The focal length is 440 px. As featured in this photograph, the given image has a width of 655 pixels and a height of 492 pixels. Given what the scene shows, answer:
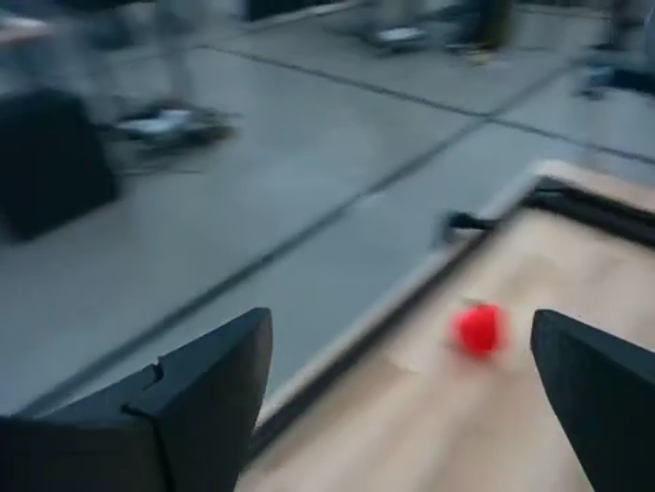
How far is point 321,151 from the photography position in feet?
9.347

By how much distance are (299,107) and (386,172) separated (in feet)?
4.053

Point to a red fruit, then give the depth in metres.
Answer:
(476, 328), 0.464 metres

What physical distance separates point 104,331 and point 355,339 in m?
1.550

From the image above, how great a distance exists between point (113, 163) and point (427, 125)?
6.432 ft

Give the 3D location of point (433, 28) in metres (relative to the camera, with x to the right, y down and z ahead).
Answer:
(1.080, -2.215, 4.424)

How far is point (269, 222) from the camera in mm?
2278

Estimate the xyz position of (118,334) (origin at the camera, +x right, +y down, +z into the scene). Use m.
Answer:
(-0.795, 0.337, 1.747)

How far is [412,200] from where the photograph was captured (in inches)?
91.13

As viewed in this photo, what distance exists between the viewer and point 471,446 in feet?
1.338

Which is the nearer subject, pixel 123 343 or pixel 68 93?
pixel 123 343

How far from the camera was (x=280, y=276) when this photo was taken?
192.4 cm

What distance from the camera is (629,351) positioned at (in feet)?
0.248

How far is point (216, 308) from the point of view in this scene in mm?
1804

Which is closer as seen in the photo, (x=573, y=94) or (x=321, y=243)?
(x=321, y=243)

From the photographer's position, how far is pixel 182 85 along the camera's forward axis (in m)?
3.697

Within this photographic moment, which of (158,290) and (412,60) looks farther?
(412,60)

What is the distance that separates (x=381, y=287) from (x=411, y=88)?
2.363 meters
